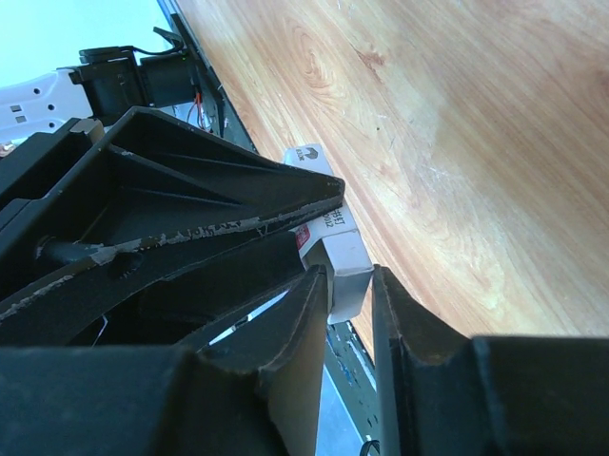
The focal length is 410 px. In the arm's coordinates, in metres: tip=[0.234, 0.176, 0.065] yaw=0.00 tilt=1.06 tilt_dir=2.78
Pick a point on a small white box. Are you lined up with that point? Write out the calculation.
Small white box: at (328, 237)
Going straight down, the gripper lands at: (455, 228)
Gap right in the picture ≈ -0.008 m
Gap up in the picture ≈ 0.011 m, ignoring height (the point only appears below the landing spot because of the viewpoint)
Picture right, in the arm's axes = (cos(yaw), sin(yaw)) = (cos(0.00), sin(0.00)) = (1.000, 0.000)
Picture up, in the arm's axes = (-sin(yaw), cos(yaw)) = (0.000, 1.000)
Move = gap right × picture right + gap up × picture up = -0.008 × (1.000, 0.000) + 0.011 × (0.000, 1.000) = (-0.008, 0.011) m
New position = tip + move = (0.234, 0.176) + (-0.008, 0.011) = (0.226, 0.187) m
Length of the move = √((-0.008)² + 0.011²) = 0.014 m
Lined up (within 0.02 m)? 0.014 < 0.02, so yes
